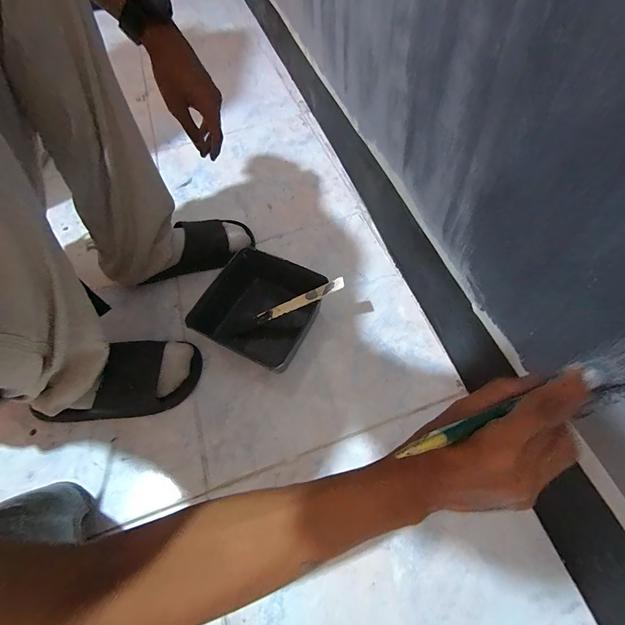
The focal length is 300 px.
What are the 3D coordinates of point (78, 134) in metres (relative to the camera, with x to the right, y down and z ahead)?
(-0.282, -0.215, 0.366)

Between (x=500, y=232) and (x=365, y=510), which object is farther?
(x=500, y=232)

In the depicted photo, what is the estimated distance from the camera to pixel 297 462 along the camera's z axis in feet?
1.337

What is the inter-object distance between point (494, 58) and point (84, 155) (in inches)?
18.03

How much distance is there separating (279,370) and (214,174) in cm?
50.1

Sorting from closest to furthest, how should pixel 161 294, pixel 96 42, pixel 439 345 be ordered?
1. pixel 96 42
2. pixel 439 345
3. pixel 161 294

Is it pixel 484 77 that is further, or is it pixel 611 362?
pixel 484 77

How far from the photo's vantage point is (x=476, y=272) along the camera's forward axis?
14.32 inches

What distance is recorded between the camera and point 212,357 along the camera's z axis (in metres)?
0.488

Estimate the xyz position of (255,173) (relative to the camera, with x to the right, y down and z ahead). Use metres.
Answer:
(-0.131, -0.318, 0.695)

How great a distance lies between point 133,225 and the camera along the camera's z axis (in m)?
0.455

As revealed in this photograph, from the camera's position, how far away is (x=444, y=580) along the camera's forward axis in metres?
0.345

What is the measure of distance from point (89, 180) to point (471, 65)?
45.9cm

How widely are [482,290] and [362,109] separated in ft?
1.241

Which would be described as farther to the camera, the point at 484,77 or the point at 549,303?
the point at 549,303

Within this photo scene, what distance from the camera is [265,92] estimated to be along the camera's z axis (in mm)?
859

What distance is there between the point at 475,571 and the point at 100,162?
0.681 meters

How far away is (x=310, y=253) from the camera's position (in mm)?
584

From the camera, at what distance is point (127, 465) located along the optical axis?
417mm

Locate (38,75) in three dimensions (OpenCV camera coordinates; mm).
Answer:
(-278, -241, 309)

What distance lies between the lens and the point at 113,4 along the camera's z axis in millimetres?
355

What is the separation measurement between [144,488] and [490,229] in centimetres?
53.0

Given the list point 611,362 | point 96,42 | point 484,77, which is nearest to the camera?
point 611,362
